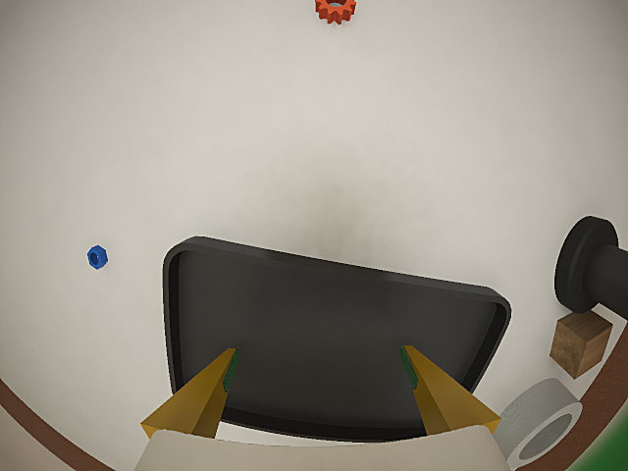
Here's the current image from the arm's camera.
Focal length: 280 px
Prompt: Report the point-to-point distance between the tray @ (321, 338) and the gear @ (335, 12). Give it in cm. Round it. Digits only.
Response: 21

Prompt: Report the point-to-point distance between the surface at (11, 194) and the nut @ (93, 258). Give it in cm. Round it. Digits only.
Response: 16

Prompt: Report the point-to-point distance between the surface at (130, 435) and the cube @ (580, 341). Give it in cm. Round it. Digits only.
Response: 51

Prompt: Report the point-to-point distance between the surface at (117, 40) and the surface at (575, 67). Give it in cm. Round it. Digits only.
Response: 39

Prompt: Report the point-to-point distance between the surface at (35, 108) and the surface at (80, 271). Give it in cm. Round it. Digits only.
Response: 17

